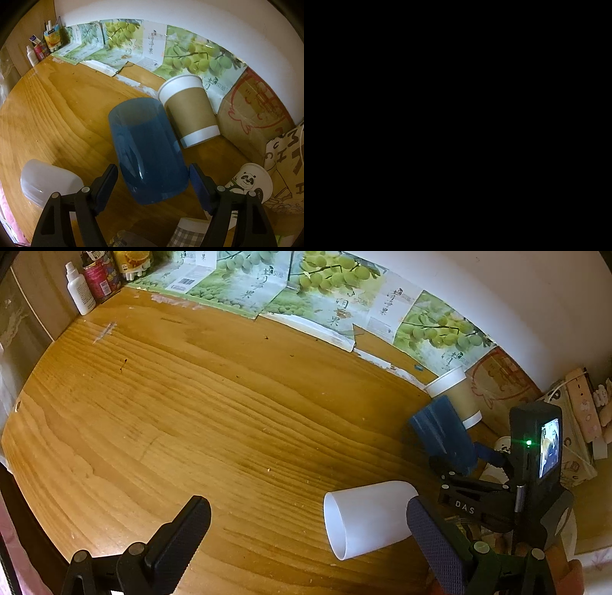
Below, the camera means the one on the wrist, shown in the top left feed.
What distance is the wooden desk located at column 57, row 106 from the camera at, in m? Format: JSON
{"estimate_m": 0.175}
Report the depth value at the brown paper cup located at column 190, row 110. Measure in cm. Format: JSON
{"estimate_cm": 12.7}
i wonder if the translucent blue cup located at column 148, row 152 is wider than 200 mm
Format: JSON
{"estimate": false}
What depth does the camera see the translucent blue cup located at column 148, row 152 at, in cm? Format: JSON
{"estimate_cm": 10.1}
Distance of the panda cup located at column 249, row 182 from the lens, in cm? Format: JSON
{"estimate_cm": 9.6}
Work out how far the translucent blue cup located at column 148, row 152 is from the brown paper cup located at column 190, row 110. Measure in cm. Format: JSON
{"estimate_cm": 6.8}
